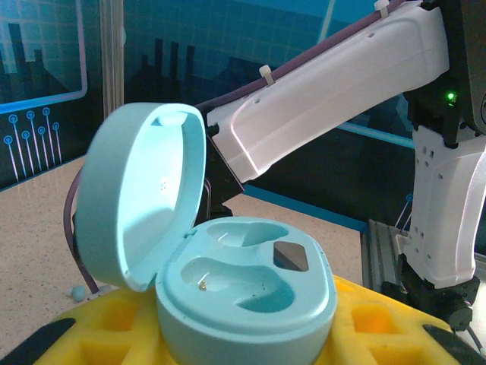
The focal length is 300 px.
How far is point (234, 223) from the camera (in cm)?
9.2
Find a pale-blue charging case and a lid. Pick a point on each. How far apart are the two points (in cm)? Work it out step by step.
Pale-blue charging case: pixel (233, 308), depth ≈ 5.5 cm
Lid: pixel (142, 180), depth ≈ 7.4 cm
Offset in the image plane ≈ 3.3 cm
Depth offset = 7.4 - 5.5 = 1.9 cm
Total distance = √(offset in the image plane² + depth offset²) = √(3.3² + 1.9²) = 3.8 cm
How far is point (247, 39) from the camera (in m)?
0.65
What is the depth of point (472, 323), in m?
0.49
